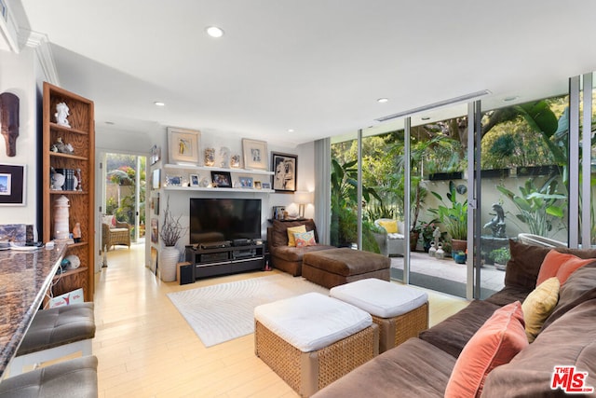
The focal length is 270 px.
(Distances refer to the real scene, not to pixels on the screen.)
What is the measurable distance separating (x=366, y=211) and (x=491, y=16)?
348 cm

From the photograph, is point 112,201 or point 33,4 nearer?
point 33,4

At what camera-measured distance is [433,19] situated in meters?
1.79

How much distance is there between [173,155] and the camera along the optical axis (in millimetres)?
4453

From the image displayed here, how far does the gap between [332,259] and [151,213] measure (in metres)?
3.50

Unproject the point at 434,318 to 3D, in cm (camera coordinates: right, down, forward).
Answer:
(150, 131, 300)

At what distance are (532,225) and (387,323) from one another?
2294mm

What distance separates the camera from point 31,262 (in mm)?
1592

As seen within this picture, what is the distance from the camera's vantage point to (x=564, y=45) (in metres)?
2.08

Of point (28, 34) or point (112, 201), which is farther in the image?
point (112, 201)

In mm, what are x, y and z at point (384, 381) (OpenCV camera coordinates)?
(388, 822, 1233)

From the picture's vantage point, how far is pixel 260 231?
5.26 meters

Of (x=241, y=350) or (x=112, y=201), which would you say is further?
(x=112, y=201)

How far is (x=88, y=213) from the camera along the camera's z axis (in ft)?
9.05

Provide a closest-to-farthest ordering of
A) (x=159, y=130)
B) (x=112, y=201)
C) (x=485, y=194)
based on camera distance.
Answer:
(x=485, y=194) → (x=159, y=130) → (x=112, y=201)

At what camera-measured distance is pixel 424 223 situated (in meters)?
4.15

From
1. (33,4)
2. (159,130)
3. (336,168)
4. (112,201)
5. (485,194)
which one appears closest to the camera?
(33,4)

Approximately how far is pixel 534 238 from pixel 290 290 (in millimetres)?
3010

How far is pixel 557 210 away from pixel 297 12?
130 inches

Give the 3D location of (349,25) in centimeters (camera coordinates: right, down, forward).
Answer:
(35, -119, 188)

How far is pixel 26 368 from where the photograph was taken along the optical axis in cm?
214

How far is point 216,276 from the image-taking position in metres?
4.50

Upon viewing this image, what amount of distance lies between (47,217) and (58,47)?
1.37 m
